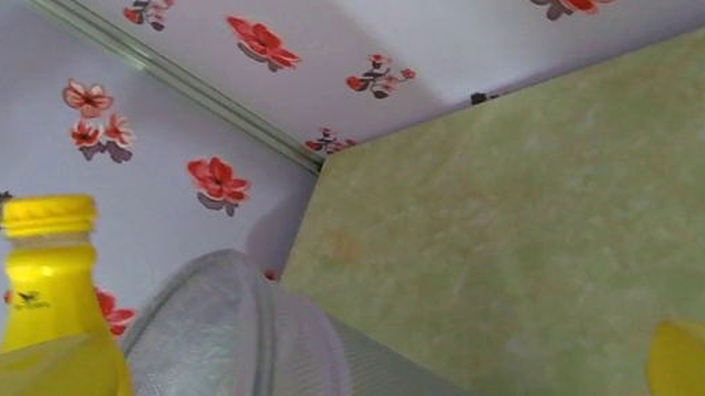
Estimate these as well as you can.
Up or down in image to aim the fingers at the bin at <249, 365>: Down
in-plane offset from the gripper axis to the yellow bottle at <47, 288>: Left by 15.6 centimeters, down by 9.7 centimeters
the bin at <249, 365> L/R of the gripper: Left
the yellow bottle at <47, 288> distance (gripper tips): 22.6 centimeters
